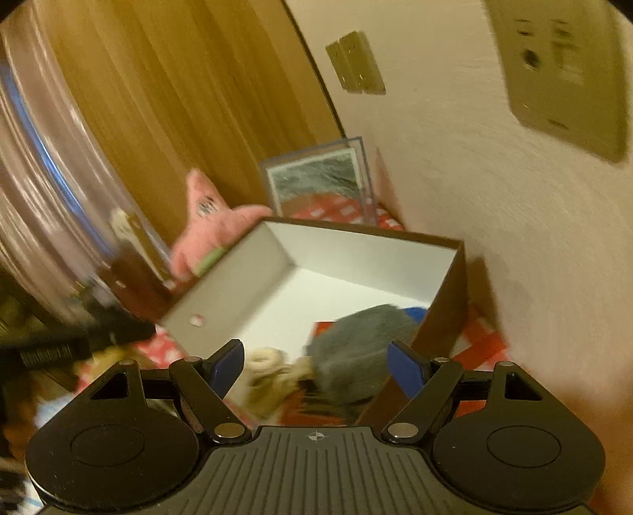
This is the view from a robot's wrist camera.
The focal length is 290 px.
Depth estimate for the spot at x=243, y=103, please. -> It's about 537 mm away.
Depth estimate for the spot at x=172, y=63, please. -> It's about 446 mm away.
Depth estimate for the spot at x=473, y=322, please. -> It's about 313 mm away.
Depth estimate for the spot at x=425, y=364, please. -> It's about 96 mm away.
